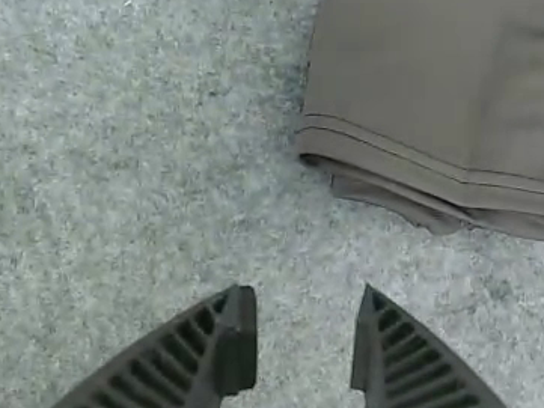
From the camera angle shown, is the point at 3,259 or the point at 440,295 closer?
the point at 3,259

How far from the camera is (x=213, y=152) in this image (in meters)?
0.31

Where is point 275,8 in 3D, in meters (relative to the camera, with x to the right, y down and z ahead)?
(0.001, -0.094, 0.326)

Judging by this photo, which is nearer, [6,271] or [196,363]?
[196,363]

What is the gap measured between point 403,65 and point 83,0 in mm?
147

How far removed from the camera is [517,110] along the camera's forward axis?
0.33 metres

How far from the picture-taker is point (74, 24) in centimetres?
30.0

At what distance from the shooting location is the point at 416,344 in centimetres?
11.5

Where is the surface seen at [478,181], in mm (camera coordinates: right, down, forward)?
(96, -11, 312)

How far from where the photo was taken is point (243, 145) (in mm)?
313

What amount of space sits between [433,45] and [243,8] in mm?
93

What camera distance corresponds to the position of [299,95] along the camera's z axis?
0.32 meters

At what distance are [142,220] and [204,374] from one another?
0.19m

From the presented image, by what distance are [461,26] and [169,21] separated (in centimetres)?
14.3

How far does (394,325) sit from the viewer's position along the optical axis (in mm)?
121

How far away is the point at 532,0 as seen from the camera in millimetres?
349

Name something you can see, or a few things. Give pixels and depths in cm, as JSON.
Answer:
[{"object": "folded dark grey shirt", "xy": [454, 91], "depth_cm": 32.4}]

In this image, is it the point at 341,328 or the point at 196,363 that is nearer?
the point at 196,363
